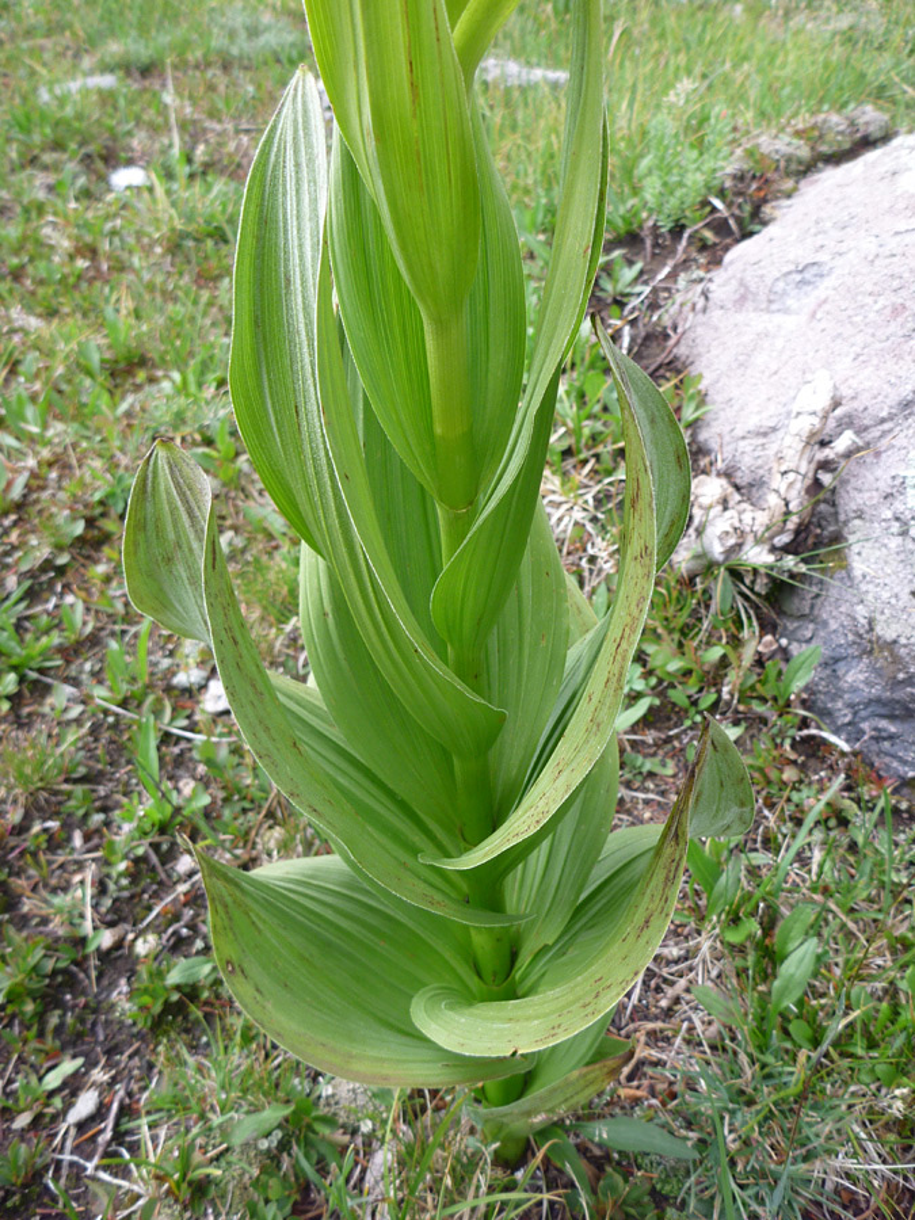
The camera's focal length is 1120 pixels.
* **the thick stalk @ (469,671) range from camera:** 0.623 metres
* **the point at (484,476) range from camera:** 0.585 metres
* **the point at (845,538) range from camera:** 0.902 metres
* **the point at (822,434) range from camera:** 0.915 metres
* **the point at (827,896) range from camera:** 0.790 metres
